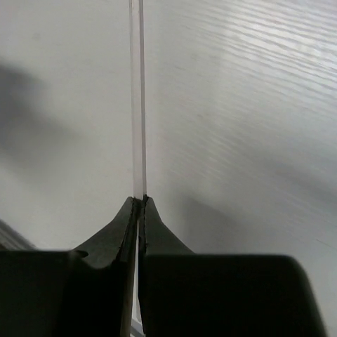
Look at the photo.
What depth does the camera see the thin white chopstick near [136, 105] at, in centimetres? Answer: Approximately 21.2 cm.
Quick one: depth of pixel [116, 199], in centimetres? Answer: Approximately 23.6 cm.
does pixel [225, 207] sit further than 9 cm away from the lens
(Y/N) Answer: Y.
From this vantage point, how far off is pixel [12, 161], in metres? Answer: Approximately 0.277 m.
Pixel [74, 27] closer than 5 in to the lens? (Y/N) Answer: N.
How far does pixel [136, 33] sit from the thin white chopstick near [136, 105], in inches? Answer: Approximately 2.0 in.
